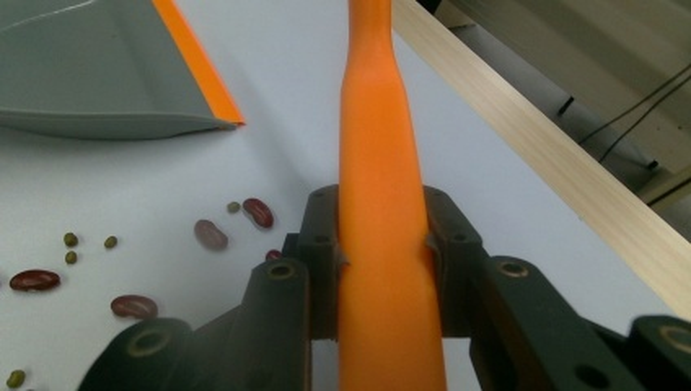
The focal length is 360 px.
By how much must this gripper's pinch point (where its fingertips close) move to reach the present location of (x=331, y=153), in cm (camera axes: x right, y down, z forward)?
(-1.6, -2.9, 8.8)

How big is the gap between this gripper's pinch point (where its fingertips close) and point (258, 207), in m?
0.07

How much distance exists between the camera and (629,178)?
1296mm

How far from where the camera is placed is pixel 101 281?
135 millimetres

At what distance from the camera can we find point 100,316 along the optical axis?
0.13 meters

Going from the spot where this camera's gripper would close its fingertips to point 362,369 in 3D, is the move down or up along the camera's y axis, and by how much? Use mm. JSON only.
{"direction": "down", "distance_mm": 27}

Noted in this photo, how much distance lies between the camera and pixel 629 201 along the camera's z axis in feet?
0.88

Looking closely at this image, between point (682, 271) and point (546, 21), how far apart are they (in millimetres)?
1141

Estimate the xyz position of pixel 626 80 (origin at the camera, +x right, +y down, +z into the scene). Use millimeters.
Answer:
(797, -322, 993)

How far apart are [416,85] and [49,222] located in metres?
0.23

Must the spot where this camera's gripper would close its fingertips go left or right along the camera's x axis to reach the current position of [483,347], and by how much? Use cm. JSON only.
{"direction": "right", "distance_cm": 1.8}

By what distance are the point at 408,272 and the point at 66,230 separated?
0.14 m

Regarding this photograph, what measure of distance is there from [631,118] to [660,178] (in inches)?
10.75

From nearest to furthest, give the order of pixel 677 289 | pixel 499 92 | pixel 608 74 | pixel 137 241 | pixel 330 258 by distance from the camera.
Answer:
pixel 330 258, pixel 137 241, pixel 677 289, pixel 499 92, pixel 608 74

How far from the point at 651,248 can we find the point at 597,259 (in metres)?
0.08

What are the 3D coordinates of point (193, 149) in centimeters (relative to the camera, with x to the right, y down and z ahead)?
(-7.8, -2.3, 18.1)

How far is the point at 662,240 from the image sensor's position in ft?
0.82

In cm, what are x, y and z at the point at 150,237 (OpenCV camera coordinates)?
(-8.2, 1.8, 14.9)

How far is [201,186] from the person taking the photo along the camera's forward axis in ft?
0.56

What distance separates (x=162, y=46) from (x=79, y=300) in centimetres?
15.5

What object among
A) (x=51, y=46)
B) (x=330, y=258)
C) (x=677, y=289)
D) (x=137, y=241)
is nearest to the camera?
(x=330, y=258)

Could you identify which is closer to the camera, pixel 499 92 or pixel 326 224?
pixel 326 224

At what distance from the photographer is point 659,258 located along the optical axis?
23.6 centimetres

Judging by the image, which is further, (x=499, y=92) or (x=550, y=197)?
(x=499, y=92)

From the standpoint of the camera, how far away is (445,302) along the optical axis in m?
0.08

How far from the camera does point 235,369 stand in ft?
0.15

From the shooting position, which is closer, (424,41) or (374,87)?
(374,87)
